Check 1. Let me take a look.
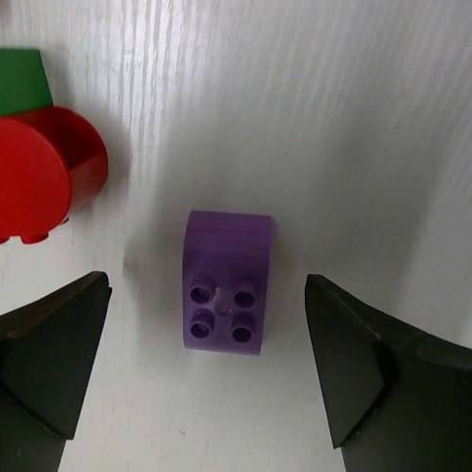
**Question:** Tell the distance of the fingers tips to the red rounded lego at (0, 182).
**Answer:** 8 cm.

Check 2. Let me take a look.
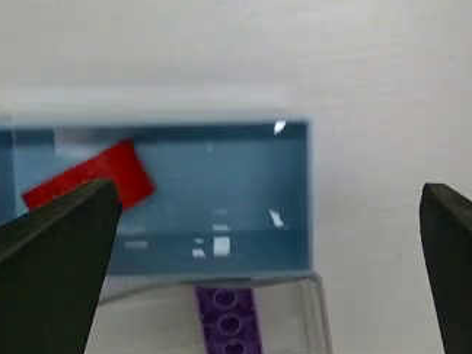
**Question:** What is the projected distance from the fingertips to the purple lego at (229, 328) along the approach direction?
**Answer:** 3 cm.

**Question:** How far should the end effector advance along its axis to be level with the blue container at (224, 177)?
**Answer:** 10 cm.

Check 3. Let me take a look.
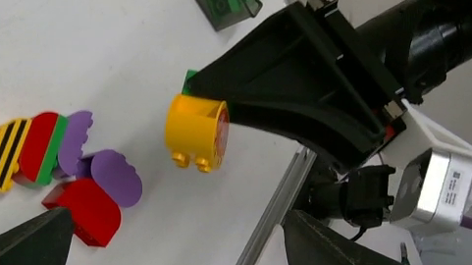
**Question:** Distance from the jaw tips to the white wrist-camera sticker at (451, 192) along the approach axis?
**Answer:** 4 cm.

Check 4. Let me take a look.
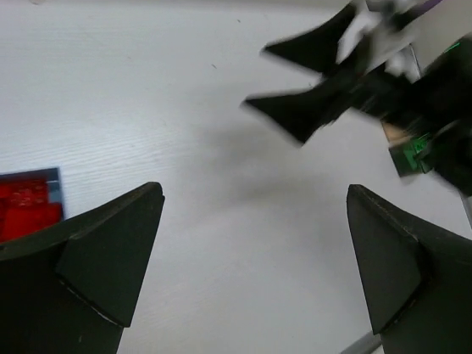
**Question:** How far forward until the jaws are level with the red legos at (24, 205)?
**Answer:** 11 cm.

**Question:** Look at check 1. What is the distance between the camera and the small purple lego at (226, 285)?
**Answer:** 14 cm.

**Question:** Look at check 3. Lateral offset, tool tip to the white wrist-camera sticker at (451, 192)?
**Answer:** 14 cm right.

